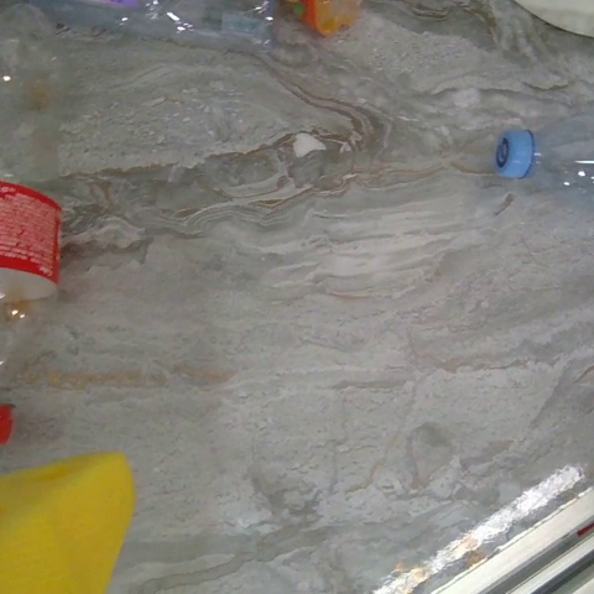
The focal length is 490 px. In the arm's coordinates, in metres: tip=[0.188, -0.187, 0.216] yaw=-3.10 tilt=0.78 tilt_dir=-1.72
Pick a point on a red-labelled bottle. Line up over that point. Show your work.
Red-labelled bottle: at (3, 248)
Going straight down, the gripper lands at: (310, 465)
Error right in the image ~ -0.154 m
Error up in the image ~ 0.098 m
Image right, in the arm's axes = (cos(yaw), sin(yaw)) = (cos(-3.10), sin(-3.10)) = (-0.999, -0.042)
Image up, in the arm's axes = (-sin(yaw), cos(yaw)) = (0.042, -0.999)
Move = error right * image right + error up * image up = -0.154 * (-0.999, -0.042) + 0.098 * (0.042, -0.999) = (0.158, -0.091) m
New position = tip + move = (0.188, -0.187) + (0.158, -0.091) = (0.346, -0.278) m
Length of the move = sqrt(0.158**2 + (-0.091)**2) = 0.182 m
Lined up already (within 0.02 m)? 0.182 >= 0.02, so no
